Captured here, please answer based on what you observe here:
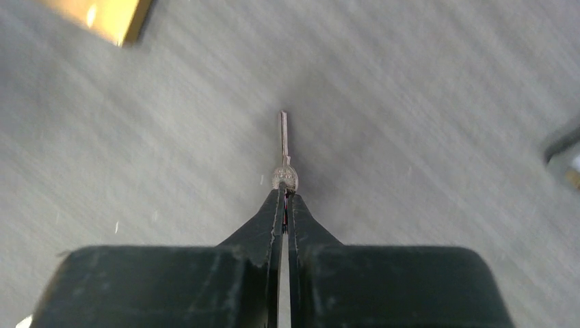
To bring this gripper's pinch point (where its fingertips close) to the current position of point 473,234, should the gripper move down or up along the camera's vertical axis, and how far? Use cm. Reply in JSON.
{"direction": "down", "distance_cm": 2.2}

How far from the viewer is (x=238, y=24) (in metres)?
0.14

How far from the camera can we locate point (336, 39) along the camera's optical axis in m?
0.14

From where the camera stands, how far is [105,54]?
0.14 m

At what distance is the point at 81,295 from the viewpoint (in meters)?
0.03

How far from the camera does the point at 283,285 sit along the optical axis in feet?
0.37

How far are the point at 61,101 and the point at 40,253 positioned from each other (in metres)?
0.09

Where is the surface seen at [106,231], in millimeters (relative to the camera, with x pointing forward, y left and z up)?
(162, 103, -37)

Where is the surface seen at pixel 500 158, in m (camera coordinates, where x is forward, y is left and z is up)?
(0.155, -0.110, 0.003)

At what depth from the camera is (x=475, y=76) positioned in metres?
0.15

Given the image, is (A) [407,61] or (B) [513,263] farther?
(B) [513,263]

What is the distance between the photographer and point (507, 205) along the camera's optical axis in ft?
0.52

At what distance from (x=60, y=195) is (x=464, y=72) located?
0.723 ft

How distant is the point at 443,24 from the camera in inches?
5.58

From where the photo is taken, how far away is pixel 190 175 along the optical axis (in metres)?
0.16

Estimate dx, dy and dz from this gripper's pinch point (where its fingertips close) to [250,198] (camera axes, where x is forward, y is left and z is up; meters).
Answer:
(0.009, 0.019, -0.001)

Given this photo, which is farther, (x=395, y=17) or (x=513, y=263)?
(x=513, y=263)

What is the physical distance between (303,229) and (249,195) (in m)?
0.07

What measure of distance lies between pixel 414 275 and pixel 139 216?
162mm

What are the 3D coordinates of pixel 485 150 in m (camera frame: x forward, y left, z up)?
(0.154, -0.101, 0.008)

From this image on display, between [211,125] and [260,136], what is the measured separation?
0.03 metres

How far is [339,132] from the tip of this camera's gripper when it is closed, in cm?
4.3

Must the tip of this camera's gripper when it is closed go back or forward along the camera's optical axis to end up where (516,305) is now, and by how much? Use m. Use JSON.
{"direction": "forward", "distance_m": 0.022}

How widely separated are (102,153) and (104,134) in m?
0.01
